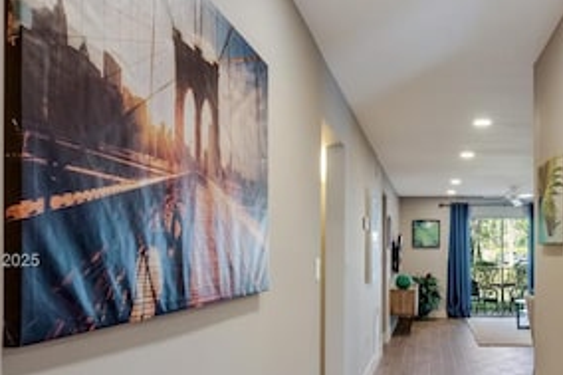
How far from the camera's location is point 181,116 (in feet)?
4.88

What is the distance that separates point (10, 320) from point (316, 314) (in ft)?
7.90

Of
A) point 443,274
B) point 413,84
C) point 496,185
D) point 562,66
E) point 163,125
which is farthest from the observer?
point 443,274

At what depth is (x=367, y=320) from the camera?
5.88 meters

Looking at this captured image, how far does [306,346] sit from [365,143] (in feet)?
10.1

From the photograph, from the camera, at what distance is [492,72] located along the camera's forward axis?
3485mm

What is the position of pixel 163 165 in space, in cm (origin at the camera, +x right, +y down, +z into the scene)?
(-24, -4, 139)

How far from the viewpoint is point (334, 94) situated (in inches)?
153

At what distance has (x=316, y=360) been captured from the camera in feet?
10.4

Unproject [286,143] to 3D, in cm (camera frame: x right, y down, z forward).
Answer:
(4, -18, 260)

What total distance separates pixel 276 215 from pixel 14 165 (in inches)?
59.5

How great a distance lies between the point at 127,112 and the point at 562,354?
7.33ft

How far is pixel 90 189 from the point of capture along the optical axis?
1.10m

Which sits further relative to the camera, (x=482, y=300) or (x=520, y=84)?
(x=482, y=300)

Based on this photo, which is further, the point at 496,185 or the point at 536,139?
the point at 496,185

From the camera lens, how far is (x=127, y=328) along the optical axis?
1270 mm

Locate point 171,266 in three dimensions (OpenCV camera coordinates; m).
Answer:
(-0.24, 0.19, 1.40)

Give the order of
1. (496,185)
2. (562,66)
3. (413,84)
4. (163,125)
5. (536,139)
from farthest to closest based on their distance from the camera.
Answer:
(496,185) > (413,84) > (536,139) > (562,66) > (163,125)

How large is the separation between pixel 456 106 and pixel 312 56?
5.35 feet

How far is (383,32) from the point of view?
3015 mm

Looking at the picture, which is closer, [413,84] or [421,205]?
[413,84]

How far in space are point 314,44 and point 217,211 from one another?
179cm

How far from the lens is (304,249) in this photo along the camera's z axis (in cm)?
293
